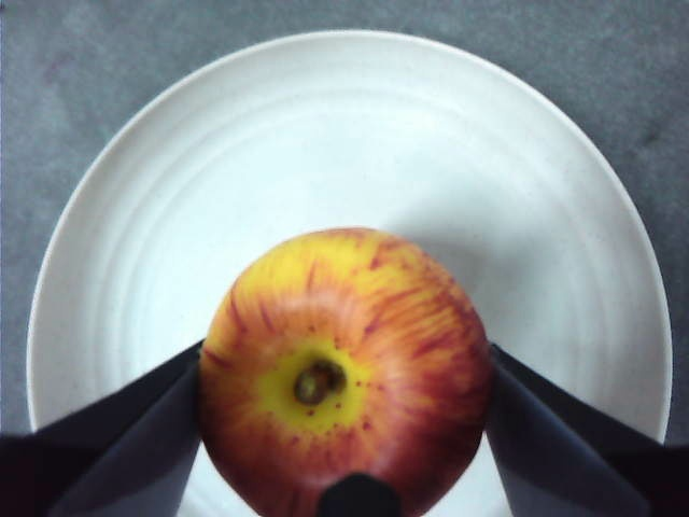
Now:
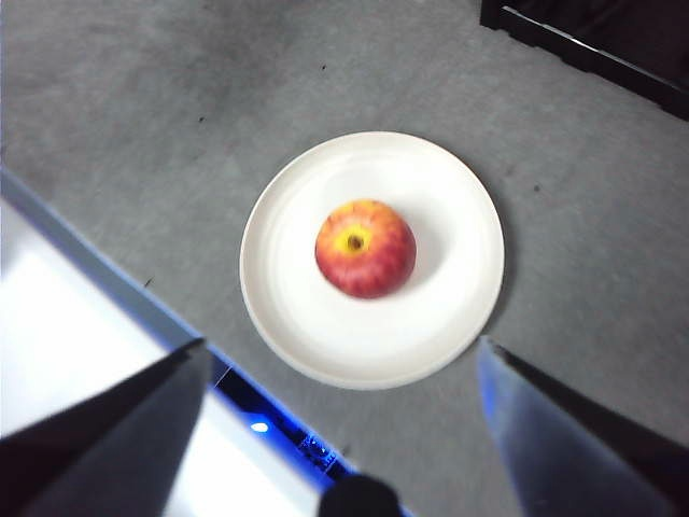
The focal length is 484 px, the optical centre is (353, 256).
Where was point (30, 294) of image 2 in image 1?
out of view
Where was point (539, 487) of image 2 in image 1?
on the gripper
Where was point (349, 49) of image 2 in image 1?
out of view
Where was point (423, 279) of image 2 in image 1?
hidden
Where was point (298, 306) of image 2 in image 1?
hidden
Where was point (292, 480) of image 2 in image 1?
out of view
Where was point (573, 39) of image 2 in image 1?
out of view
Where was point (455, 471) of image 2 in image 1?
out of view
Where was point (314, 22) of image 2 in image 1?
out of view
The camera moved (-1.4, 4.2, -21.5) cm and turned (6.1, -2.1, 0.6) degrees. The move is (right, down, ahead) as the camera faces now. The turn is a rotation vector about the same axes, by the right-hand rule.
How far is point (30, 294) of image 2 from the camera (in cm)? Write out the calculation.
Match in image 1: out of view, so can't triangulate
Depth: about 43.1 cm
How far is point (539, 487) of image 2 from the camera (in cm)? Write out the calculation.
Match in image 1: it moves with the camera, so can't triangulate
Depth: about 10.2 cm
